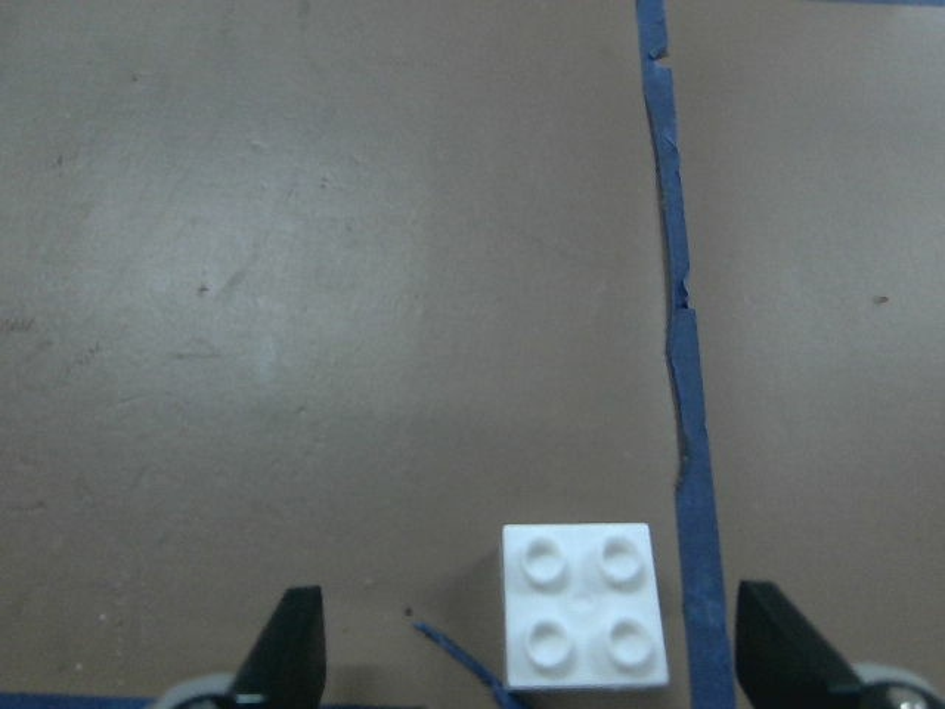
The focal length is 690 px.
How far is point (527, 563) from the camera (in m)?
0.142
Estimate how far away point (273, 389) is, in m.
0.181
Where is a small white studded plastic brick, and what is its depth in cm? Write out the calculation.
Position in the image: (582, 601)
Edges: (505, 607), (657, 607)
Apparent span = 657 - 505 = 152 px
True span: about 3.1 cm
Distance from the camera = focal length * true span / apparent span = 690 * 3.1 / 152 = 14.1 cm
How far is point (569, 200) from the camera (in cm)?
20.7
